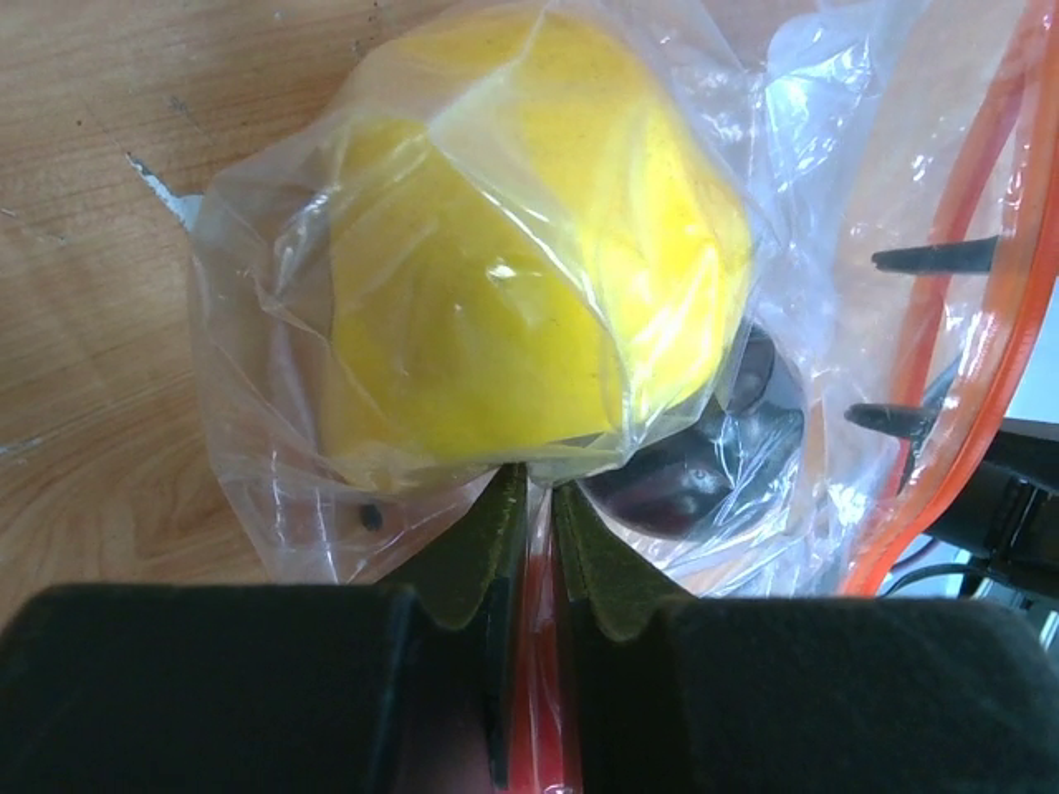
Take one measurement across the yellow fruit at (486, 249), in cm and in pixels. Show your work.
Real size ~ 7.7 cm
Endpoints: (331, 245), (751, 256)
Size in the image = sqrt((751 - 331)**2 + (256 - 245)**2) = 420 px
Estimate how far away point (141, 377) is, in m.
0.111
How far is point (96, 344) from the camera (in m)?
0.105
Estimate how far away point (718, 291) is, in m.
0.118
